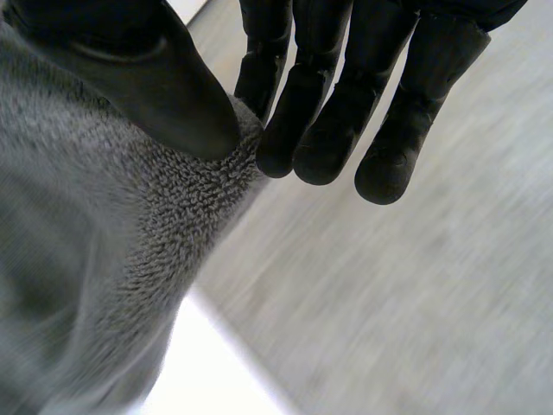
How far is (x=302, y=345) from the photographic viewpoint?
0.611m

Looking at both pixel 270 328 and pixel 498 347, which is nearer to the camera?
pixel 498 347

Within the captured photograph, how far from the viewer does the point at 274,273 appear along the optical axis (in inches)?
25.85

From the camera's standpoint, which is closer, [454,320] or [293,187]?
[454,320]

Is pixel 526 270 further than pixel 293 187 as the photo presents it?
No

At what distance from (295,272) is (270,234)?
3.54 inches

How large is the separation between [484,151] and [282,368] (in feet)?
1.711

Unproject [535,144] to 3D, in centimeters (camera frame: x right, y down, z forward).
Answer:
(43.4, -9.9, 55.8)

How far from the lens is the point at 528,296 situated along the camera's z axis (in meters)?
0.517

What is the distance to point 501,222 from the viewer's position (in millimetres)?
550

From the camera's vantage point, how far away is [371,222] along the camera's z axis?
618 millimetres

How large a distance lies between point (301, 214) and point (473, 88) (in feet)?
1.269

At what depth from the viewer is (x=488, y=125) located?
58.8 centimetres

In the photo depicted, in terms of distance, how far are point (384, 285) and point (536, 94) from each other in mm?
416

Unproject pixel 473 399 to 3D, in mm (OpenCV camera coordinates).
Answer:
(304, 297, 513)

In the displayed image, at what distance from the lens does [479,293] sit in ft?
1.769

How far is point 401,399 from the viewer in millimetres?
543

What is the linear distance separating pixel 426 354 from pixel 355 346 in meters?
0.112

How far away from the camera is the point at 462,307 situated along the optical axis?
543 mm

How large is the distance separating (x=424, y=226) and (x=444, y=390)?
260mm

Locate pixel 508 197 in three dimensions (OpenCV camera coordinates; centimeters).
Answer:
(38.7, -1.2, 55.5)
